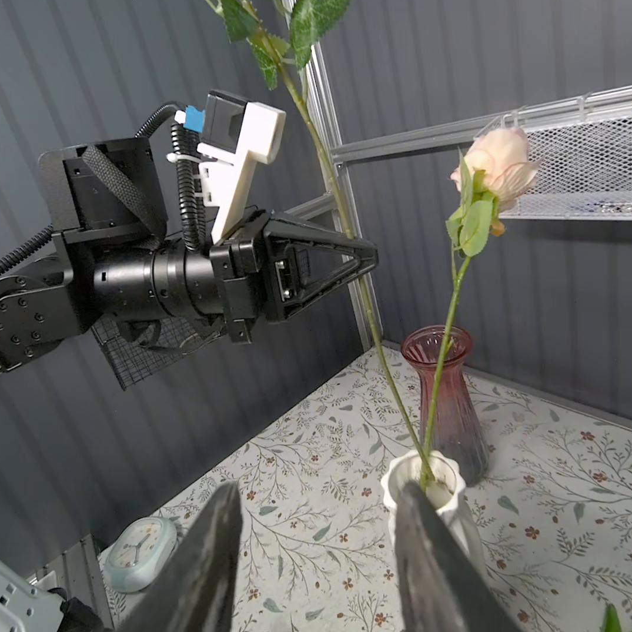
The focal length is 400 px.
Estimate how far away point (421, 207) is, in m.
0.814
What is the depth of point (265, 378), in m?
0.914
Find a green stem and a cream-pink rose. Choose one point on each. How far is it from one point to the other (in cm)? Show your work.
Green stem: pixel (427, 441), depth ≈ 35.9 cm
Cream-pink rose: pixel (498, 152), depth ≈ 34.6 cm
Offset in the image plane ≈ 24.9 cm
Depth offset = 35.9 - 34.6 = 1.3 cm
Total distance = √(offset in the image plane² + depth offset²) = √(24.9² + 1.3²) = 24.9 cm
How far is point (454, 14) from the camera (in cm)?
61.5
